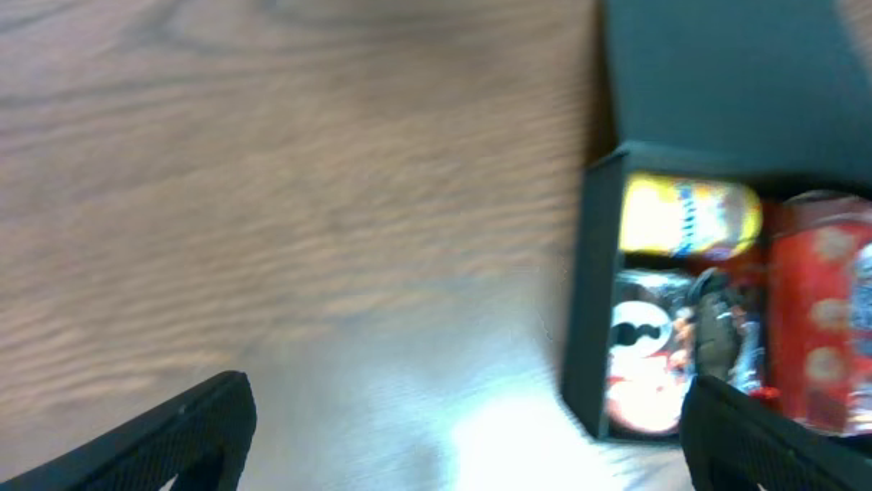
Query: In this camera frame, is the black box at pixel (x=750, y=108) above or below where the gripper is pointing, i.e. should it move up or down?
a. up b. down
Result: a. up
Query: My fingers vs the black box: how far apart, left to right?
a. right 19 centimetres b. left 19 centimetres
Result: a. right 19 centimetres
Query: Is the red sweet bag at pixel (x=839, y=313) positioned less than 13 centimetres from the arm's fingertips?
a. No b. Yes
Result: a. No
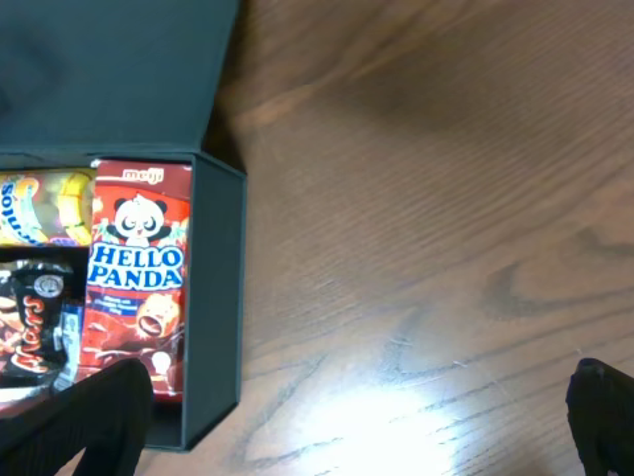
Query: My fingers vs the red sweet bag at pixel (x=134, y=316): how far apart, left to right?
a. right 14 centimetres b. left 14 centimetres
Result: b. left 14 centimetres
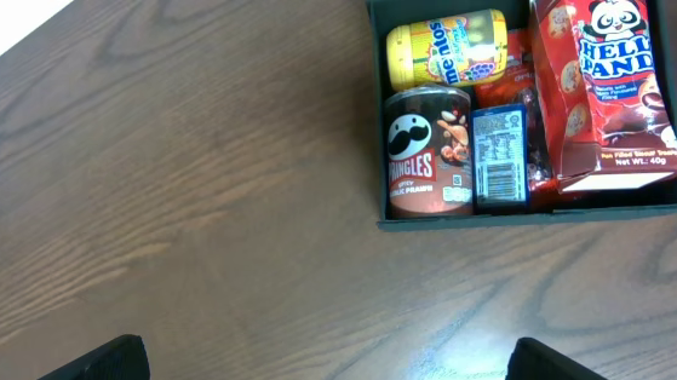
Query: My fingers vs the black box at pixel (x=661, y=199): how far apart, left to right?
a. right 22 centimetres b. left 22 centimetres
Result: a. right 22 centimetres
